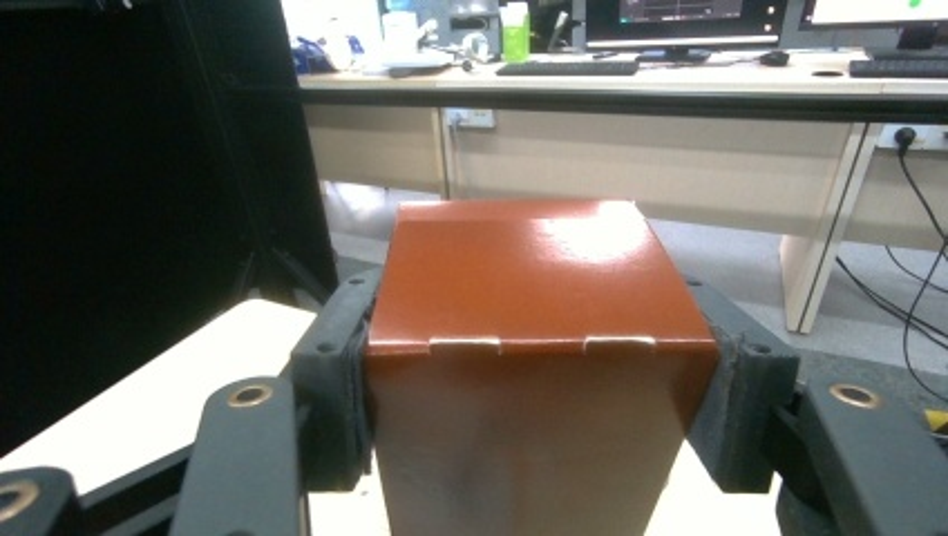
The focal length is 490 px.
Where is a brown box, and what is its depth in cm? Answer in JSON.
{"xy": [542, 353], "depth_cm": 7.4}
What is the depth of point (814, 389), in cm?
6.7
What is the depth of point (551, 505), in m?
0.096
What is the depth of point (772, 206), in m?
1.372
